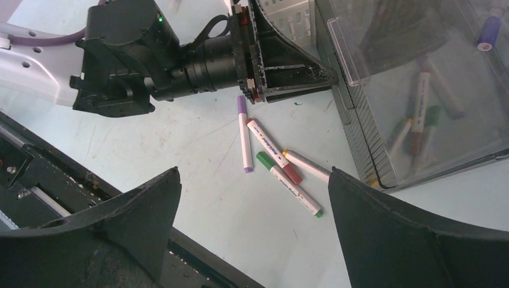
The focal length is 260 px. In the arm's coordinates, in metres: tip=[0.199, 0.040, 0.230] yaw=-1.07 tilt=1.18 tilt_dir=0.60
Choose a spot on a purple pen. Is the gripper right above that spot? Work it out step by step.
Purple pen: pixel (248, 167)
Spot straight below the gripper: (294, 199)
Gap right in the image ≈ -0.064 m
Gap up in the image ≈ 0.045 m
Image right, in the arm's axes = (cos(yaw), sin(yaw)) = (cos(-1.07), sin(-1.07)) = (0.480, -0.877)
Image up, in the arm's axes = (-sin(yaw), cos(yaw)) = (0.877, 0.480)
Move = gap right × image right + gap up × image up = -0.064 × (0.480, -0.877) + 0.045 × (0.877, 0.480) = (0.009, 0.078) m
Goal = tip + move = (0.199, 0.040) + (0.009, 0.078) = (0.208, 0.118) m
Distance to move = √(0.009² + 0.078²) = 0.079 m
Lined up (within 0.02 m)? 0.079 ≥ 0.02, so no
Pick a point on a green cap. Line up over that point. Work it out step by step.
Green cap: pixel (264, 158)
Spot straight below the gripper: (294, 199)
Gap right in the image ≈ -0.040 m
Gap up in the image ≈ 0.057 m
Image right, in the arm's axes = (cos(yaw), sin(yaw)) = (cos(-1.07), sin(-1.07)) = (0.480, -0.877)
Image up, in the arm's axes = (-sin(yaw), cos(yaw)) = (0.877, 0.480)
Move = gap right × image right + gap up × image up = -0.040 × (0.480, -0.877) + 0.057 × (0.877, 0.480) = (0.031, 0.062) m
Goal = tip + move = (0.199, 0.040) + (0.031, 0.062) = (0.230, 0.102) m
Distance to move = √(0.031² + 0.062²) = 0.069 m
Lined up already (within 0.02 m)? 0.069 ≥ 0.02, so no
